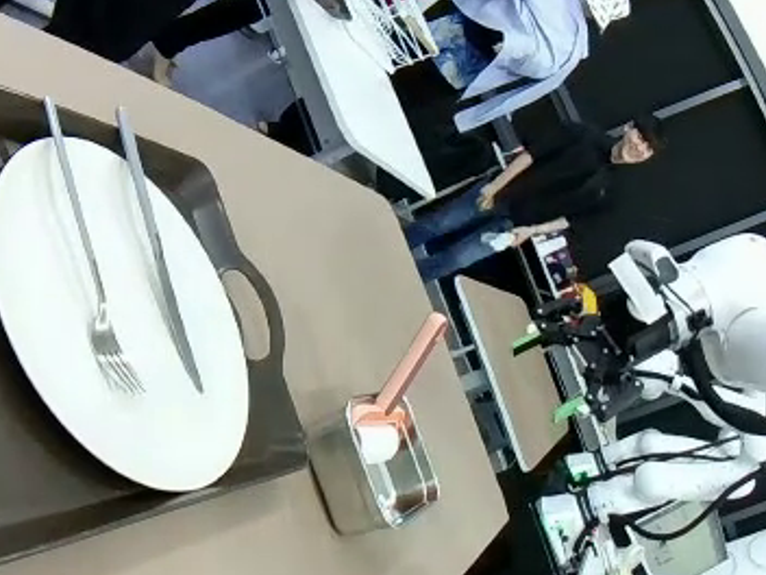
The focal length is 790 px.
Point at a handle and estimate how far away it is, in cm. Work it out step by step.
Position in the image: (436, 323)
Edge pixels: (380, 412), (441, 317)
Size in pixels = sqrt((441 - 380)**2 + (412 - 317)**2) = 113 px
Actual size ~ 10.9 cm
Distance from the camera = focal length * actual size / size in pixels = 790 * 10.9 / 113 = 76.2 cm
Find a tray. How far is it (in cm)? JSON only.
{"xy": [11, 491], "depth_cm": 38.8}
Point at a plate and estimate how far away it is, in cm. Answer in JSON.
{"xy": [170, 436], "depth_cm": 51.2}
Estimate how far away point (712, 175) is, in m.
4.638
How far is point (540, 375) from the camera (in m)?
2.856
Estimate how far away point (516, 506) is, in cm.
218.0
